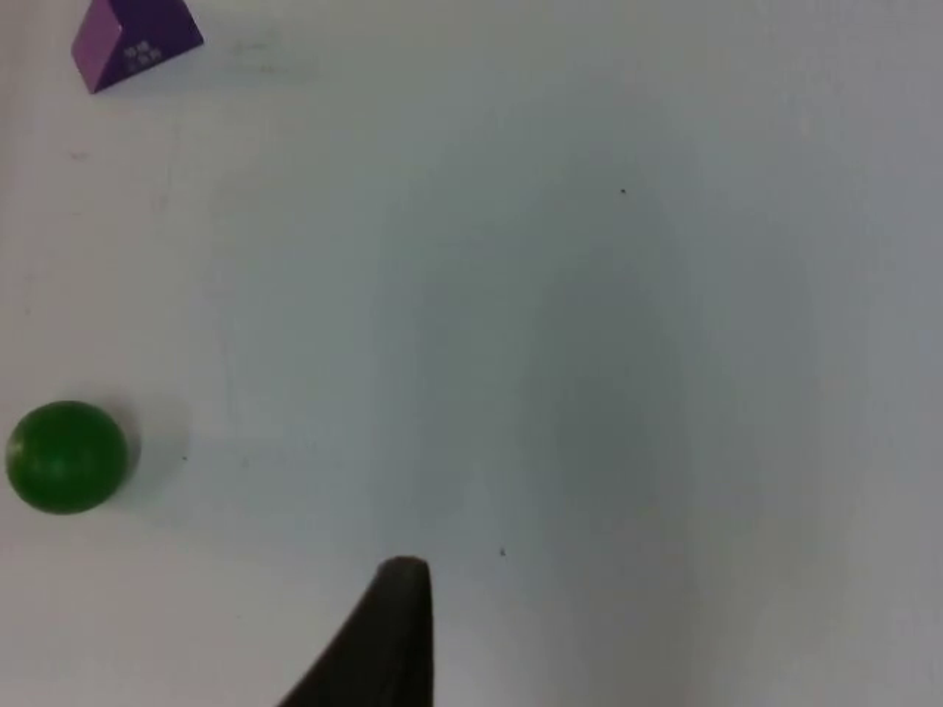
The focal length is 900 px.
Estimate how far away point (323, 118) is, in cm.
42.7
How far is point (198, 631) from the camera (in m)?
0.361
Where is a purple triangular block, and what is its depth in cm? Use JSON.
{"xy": [125, 37], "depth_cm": 41.8}
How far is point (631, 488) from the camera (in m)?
0.371
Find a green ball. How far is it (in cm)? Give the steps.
Pixel: (67, 449)
Edge pixels: (67, 401), (67, 513)
Size in the image = 513 - 401 = 112 px
True size ≈ 4.4 cm
Depth = focal length * true size / size in the image = 900 * 4.4 / 112 = 35.4 cm
